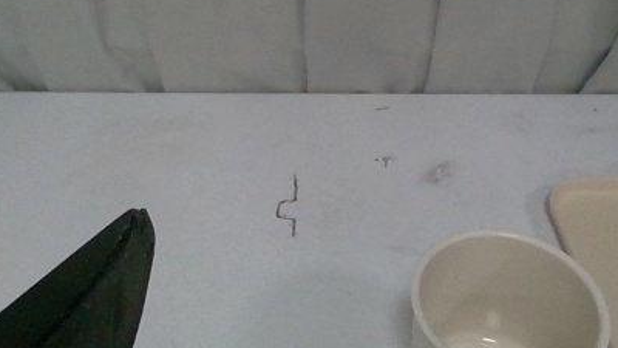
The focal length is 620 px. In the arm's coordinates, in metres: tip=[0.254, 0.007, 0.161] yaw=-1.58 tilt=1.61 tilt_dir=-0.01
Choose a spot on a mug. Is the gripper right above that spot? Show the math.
Mug: at (507, 331)
Where the gripper would land: below the image
Gap right in the image ≈ 0.103 m
Gap up in the image ≈ 0.186 m
Image right, in the arm's axes = (cos(yaw), sin(yaw)) = (cos(-1.58), sin(-1.58)) = (-0.009, -1.000)
Image up, in the arm's axes = (-sin(yaw), cos(yaw)) = (1.000, -0.009)
Move = gap right × image right + gap up × image up = 0.103 × (-0.009, -1.000) + 0.186 × (1.000, -0.009) = (0.185, -0.105) m
New position = tip + move = (0.254, 0.007) + (0.185, -0.105) = (0.439, -0.098) m
Length of the move = √(0.185² + (-0.105)²) = 0.213 m
Lined up (within 0.02 m)? 0.213 ≥ 0.02, so no
